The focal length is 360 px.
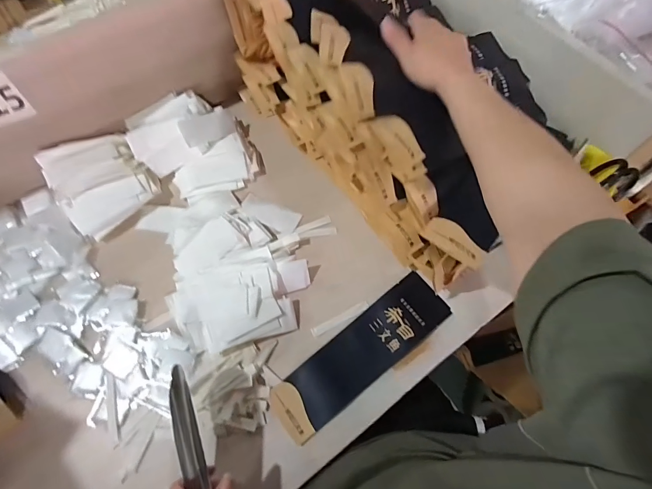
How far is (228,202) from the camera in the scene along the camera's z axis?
1.898 feet

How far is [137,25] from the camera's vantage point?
55.3cm

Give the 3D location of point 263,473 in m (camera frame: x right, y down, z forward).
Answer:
(-0.078, 0.284, 0.441)

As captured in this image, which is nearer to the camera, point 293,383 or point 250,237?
point 293,383

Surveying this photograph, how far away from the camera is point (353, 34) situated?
51.7 cm

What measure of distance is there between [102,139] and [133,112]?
0.227ft

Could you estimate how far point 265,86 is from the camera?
0.544m

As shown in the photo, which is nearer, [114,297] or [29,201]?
[114,297]

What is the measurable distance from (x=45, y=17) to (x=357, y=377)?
0.976 m

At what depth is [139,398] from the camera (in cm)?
46.6

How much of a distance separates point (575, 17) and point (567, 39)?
0.024m

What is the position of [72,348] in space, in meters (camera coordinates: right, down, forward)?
(-0.355, 0.146, 0.498)

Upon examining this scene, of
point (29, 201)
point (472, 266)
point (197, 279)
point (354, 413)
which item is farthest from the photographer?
point (29, 201)

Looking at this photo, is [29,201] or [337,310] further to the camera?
[29,201]

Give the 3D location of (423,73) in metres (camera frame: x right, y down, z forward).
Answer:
(0.116, -0.203, 0.423)

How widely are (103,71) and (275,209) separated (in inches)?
13.07

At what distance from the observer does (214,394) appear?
46.4 cm

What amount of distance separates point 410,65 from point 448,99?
68 millimetres

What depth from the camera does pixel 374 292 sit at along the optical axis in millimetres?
530

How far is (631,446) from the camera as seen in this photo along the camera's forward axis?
0.185 m

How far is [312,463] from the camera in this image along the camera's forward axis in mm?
442

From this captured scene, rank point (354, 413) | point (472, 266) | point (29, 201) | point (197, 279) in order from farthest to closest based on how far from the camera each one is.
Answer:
point (29, 201) > point (197, 279) > point (354, 413) > point (472, 266)

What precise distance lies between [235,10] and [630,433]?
651 mm
